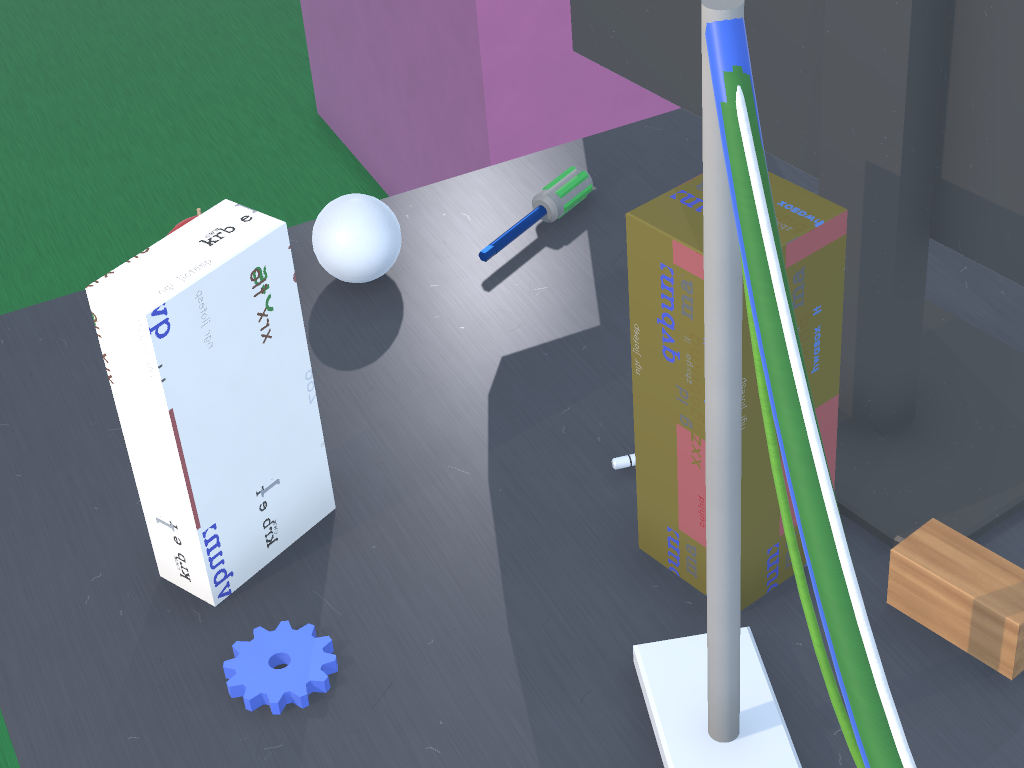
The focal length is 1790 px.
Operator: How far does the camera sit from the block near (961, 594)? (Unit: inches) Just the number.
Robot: 33.1
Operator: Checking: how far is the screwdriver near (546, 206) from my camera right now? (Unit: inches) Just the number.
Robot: 46.5
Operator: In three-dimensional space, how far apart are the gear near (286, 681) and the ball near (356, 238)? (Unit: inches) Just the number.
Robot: 13.4
